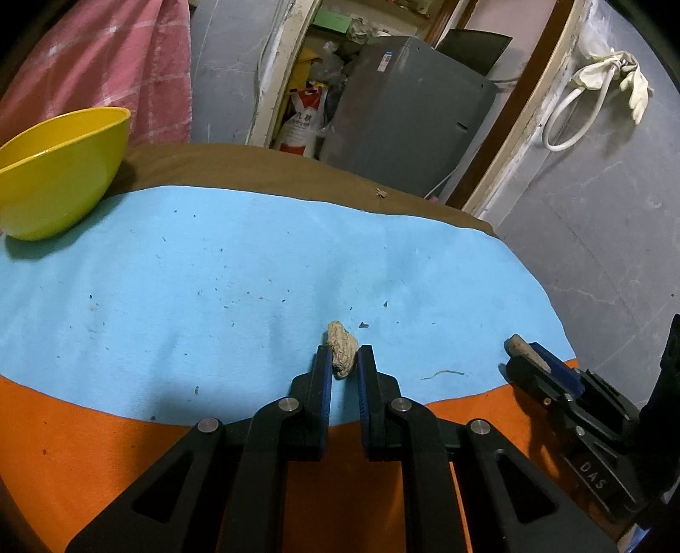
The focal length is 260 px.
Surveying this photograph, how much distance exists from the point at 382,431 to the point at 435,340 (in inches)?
3.66

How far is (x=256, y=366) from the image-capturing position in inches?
4.15

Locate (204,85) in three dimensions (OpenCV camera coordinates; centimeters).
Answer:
(-29.8, -43.6, 37.8)

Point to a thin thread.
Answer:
[453, 372]

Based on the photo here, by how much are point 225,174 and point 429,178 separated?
1094 millimetres

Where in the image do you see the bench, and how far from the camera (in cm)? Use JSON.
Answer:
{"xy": [264, 170], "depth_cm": 19.1}

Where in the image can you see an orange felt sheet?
(85,430)

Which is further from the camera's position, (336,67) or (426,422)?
(336,67)

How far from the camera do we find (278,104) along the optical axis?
19.37 inches

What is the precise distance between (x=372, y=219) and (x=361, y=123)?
3.028 ft

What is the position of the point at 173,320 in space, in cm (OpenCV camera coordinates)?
(-7.7, 1.6, 10.1)

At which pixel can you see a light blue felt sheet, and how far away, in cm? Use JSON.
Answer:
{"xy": [238, 272], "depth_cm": 13.2}

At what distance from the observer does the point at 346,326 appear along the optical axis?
0.139m

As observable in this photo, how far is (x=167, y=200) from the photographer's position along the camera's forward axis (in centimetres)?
13.9

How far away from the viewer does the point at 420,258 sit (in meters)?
0.188

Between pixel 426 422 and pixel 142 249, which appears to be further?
pixel 142 249

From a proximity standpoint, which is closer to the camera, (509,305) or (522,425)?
(522,425)

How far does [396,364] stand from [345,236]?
9.0 cm

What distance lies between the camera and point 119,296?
0.306 feet

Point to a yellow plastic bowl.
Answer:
[55,170]

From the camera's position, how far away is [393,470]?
0.290ft

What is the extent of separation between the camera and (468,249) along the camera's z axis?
209 mm
